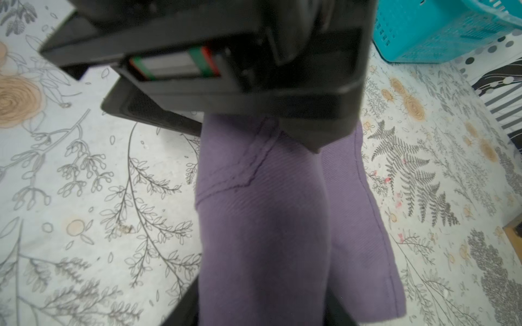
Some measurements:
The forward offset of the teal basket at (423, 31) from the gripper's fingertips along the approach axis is 23 cm.
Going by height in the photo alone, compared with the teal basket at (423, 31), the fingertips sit lower.
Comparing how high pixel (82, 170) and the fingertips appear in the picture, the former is higher.
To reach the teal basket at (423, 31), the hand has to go right.
